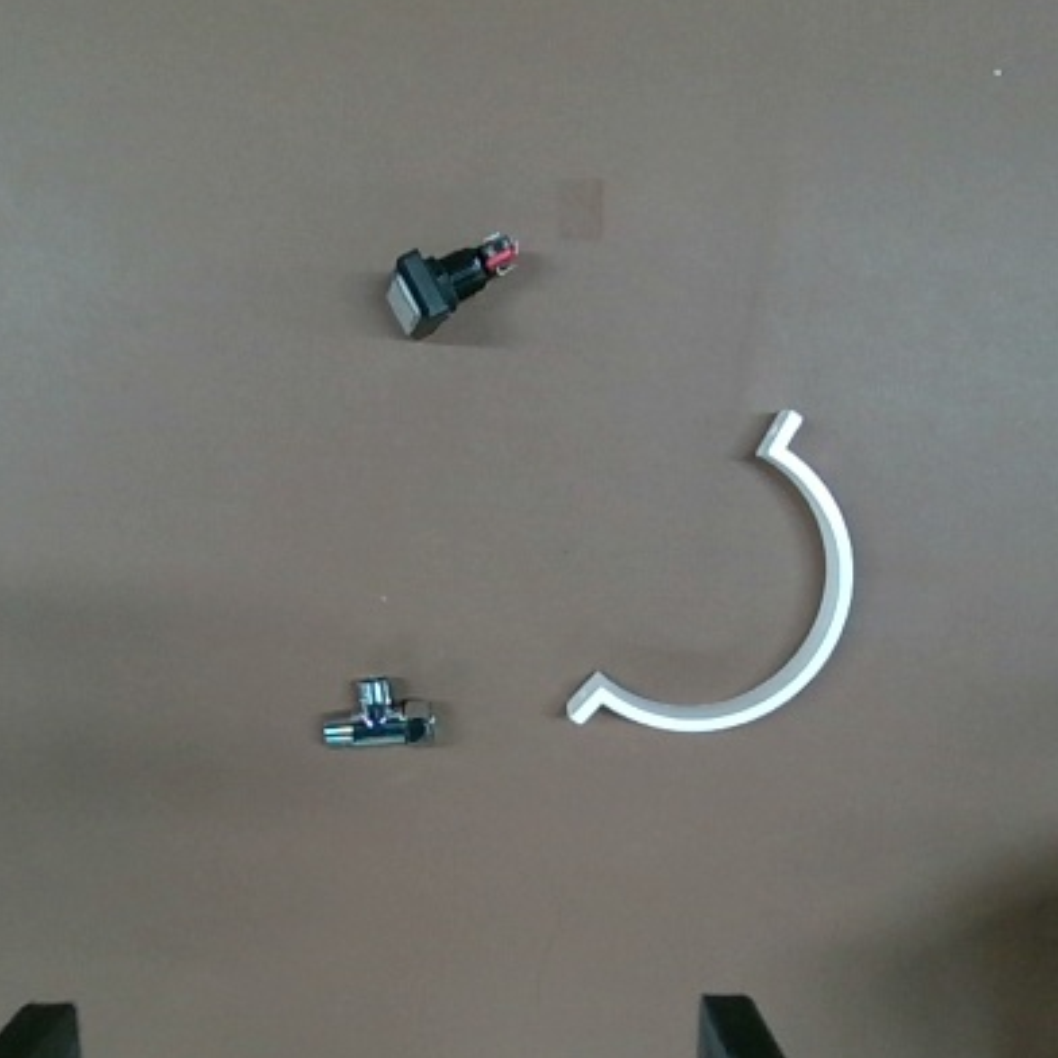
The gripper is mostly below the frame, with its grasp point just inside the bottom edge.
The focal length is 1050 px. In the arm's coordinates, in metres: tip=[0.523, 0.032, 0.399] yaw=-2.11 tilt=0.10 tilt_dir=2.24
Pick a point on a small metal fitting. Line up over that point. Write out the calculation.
Small metal fitting: at (384, 721)
Where the gripper would land: (469, 607)
Offset right in the picture ~ -0.046 m
Offset up in the picture ~ -0.060 m
Picture right, in the arm's axes = (cos(yaw), sin(yaw)) = (cos(-2.11), sin(-2.11)) = (-0.513, -0.858)
Picture up, in the arm's axes = (-sin(yaw), cos(yaw)) = (0.858, -0.513)
Move = offset right * picture right + offset up * picture up = -0.046 * (-0.513, -0.858) + (-0.060) * (0.858, -0.513) = (-0.028, 0.070) m
New position = tip + move = (0.523, 0.032) + (-0.028, 0.070) = (0.495, 0.102) m
Length of the move = sqrt((-0.028)**2 + 0.070**2) = 0.075 m
Lined up before the move (within 0.02 m)? 0.075 >= 0.02, so no
